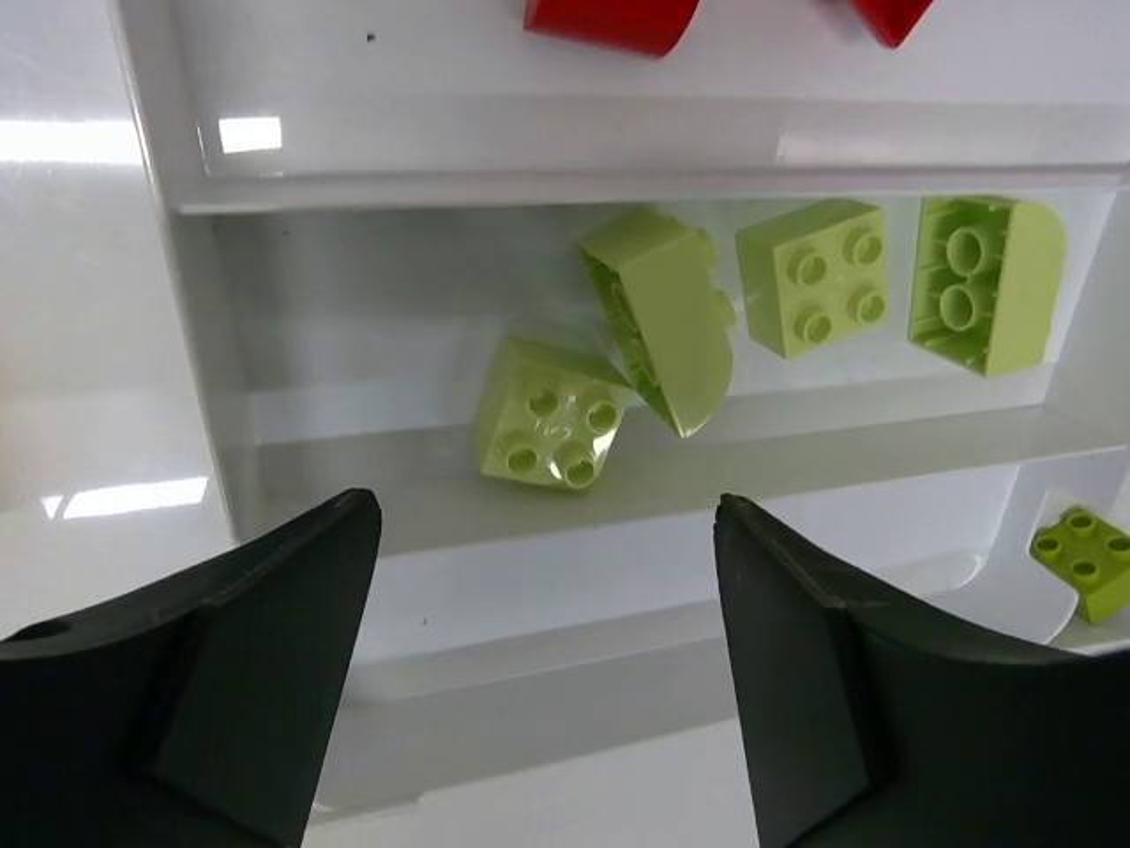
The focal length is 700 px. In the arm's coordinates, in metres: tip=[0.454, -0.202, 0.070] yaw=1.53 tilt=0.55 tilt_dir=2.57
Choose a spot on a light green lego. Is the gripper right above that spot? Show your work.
Light green lego: at (991, 251)
Going straight down, the gripper lands at: (510, 458)
Offset right in the picture ≈ 0.128 m
Offset up in the picture ≈ 0.047 m
Picture right, in the arm's axes = (cos(yaw), sin(yaw)) = (cos(1.53), sin(1.53)) = (0.041, 0.999)
Picture up, in the arm's axes = (-sin(yaw), cos(yaw)) = (-0.999, 0.041)
Move = offset right · picture right + offset up · picture up = 0.128 · (0.041, 0.999) + 0.047 · (-0.999, 0.041) = (-0.042, 0.130) m
New position = tip + move = (0.454, -0.202) + (-0.042, 0.130) = (0.412, -0.072) m
Distance to move = √((-0.042)² + 0.130²) = 0.137 m
Lined up (within 0.02 m)? 0.137 ≥ 0.02, so no
